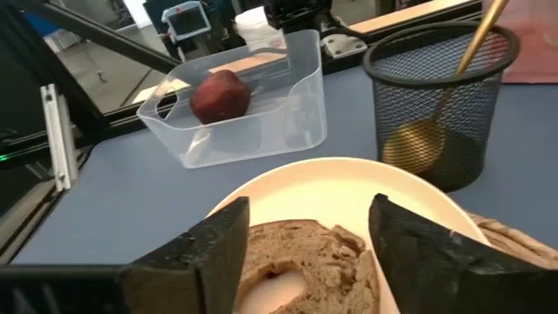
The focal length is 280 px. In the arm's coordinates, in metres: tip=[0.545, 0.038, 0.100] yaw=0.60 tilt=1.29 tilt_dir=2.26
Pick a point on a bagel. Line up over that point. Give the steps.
Bagel: pixel (304, 261)
Spot straight below the gripper: (336, 288)
Error right in the picture ≈ -0.016 m
Error up in the picture ≈ 0.018 m
Picture right, in the arm's axes = (cos(yaw), sin(yaw)) = (cos(0.60), sin(0.60)) = (0.825, 0.565)
Picture up, in the arm's axes = (-sin(yaw), cos(yaw)) = (-0.565, 0.825)
Move = error right * picture right + error up * picture up = -0.016 * (0.825, 0.565) + 0.018 * (-0.565, 0.825) = (-0.023, 0.006) m
Target = tip + move = (0.545, 0.038) + (-0.023, 0.006) = (0.522, 0.044) m
Length of the move = sqrt((-0.023)^2 + 0.006^2) = 0.024 m
Lined up already (within 0.02 m)? 0.024 >= 0.02, so no
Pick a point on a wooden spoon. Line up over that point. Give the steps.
Wooden spoon: pixel (417, 146)
Spot straight below the gripper: (336, 288)
Error right in the picture ≈ 0.072 m
Error up in the picture ≈ 0.082 m
Picture right, in the arm's axes = (cos(yaw), sin(yaw)) = (cos(0.60), sin(0.60)) = (0.825, 0.565)
Picture up, in the arm's axes = (-sin(yaw), cos(yaw)) = (-0.565, 0.825)
Move = error right * picture right + error up * picture up = 0.072 * (0.825, 0.565) + 0.082 * (-0.565, 0.825) = (0.013, 0.108) m
Target = tip + move = (0.545, 0.038) + (0.013, 0.108) = (0.558, 0.146) m
Length of the move = sqrt(0.013^2 + 0.108^2) = 0.109 m
Lined up already (within 0.02 m)? 0.109 >= 0.02, so no
